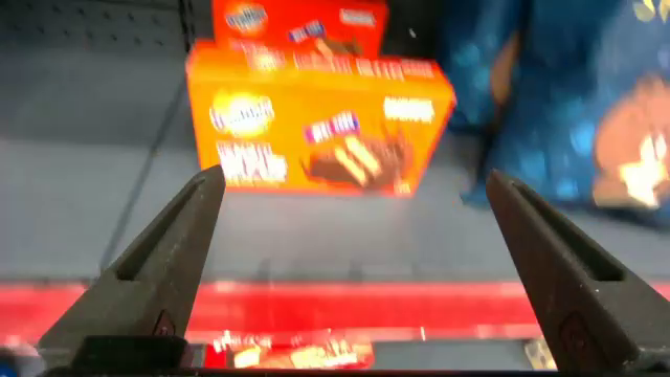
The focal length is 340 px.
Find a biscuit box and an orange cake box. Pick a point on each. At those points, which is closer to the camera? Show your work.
Biscuit box: pixel (336, 26), depth ≈ 40.3 cm
Orange cake box: pixel (315, 124), depth ≈ 25.9 cm
Comparison: 25.9 < 40.3
Closer: orange cake box
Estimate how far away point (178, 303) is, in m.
0.084
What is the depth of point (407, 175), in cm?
29.6
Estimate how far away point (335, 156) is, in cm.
27.9
